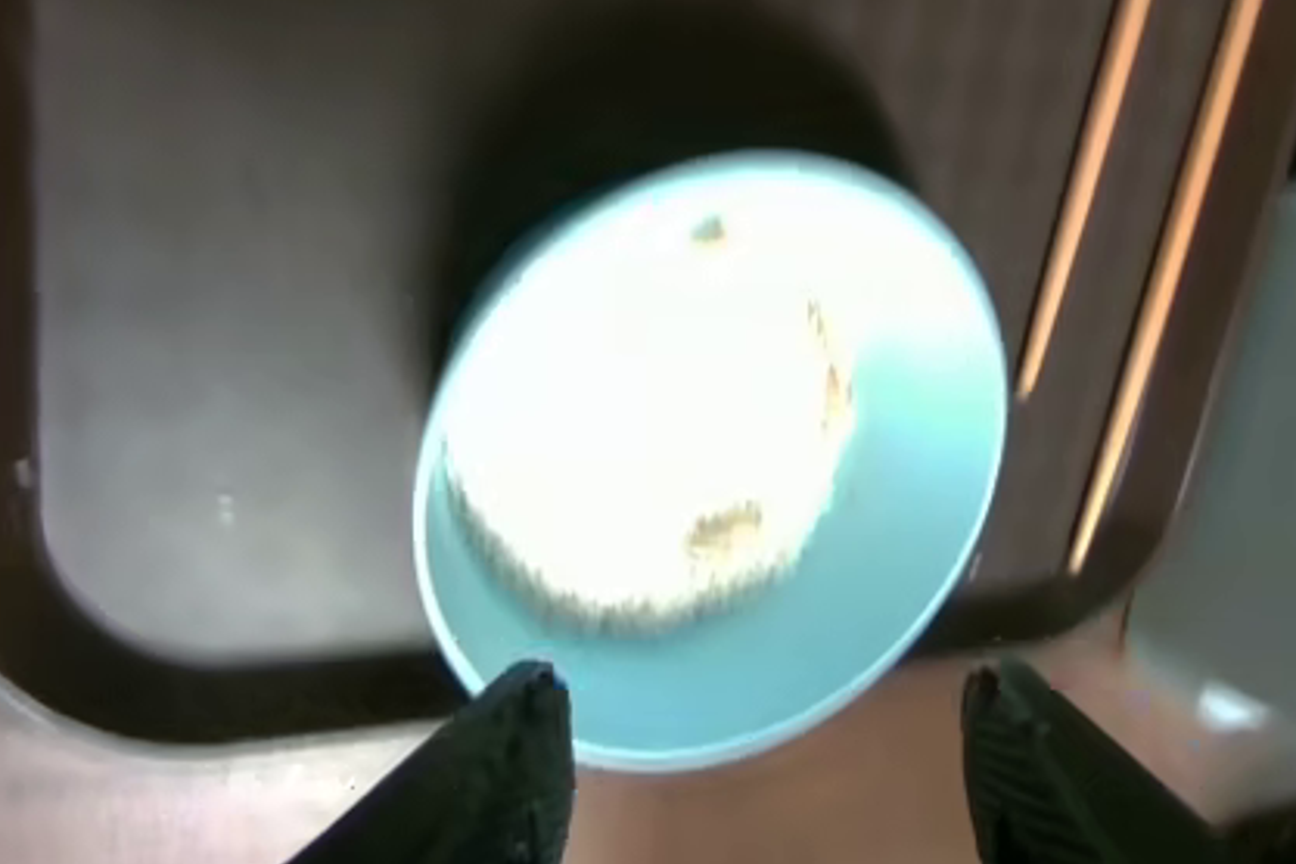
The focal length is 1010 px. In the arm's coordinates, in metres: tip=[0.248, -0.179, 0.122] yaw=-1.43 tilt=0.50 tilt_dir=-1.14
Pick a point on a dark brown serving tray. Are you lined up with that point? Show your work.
Dark brown serving tray: pixel (135, 262)
Spot straight below the gripper: (460, 345)
Error right in the picture: about -0.053 m
Error up in the picture: about 0.022 m
Picture right, in the arm's axes = (cos(yaw), sin(yaw)) = (cos(-1.43), sin(-1.43)) = (0.140, -0.990)
Picture up, in the arm's axes = (-sin(yaw), cos(yaw)) = (0.990, 0.140)
Move = error right * picture right + error up * picture up = -0.053 * (0.140, -0.990) + 0.022 * (0.990, 0.140) = (0.014, 0.056) m
New position = tip + move = (0.248, -0.179) + (0.014, 0.056) = (0.262, -0.123) m
Distance to move = sqrt(0.014^2 + 0.056^2) = 0.058 m
Lined up (within 0.02 m)? 0.058 >= 0.02, so no
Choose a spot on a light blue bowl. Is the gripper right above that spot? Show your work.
Light blue bowl: pixel (707, 452)
Spot straight below the gripper: (460, 345)
Error right in the picture: about 0.047 m
Error up in the picture: about -0.027 m
Picture right, in the arm's axes = (cos(yaw), sin(yaw)) = (cos(-1.43), sin(-1.43)) = (0.140, -0.990)
Picture up, in the arm's axes = (-sin(yaw), cos(yaw)) = (0.990, 0.140)
Move = error right * picture right + error up * picture up = 0.047 * (0.140, -0.990) + (-0.027) * (0.990, 0.140) = (-0.020, -0.050) m
New position = tip + move = (0.248, -0.179) + (-0.020, -0.050) = (0.228, -0.229) m
Distance to move = sqrt((-0.020)^2 + (-0.050)^2) = 0.054 m
Lined up (within 0.02 m)? 0.054 >= 0.02, so no
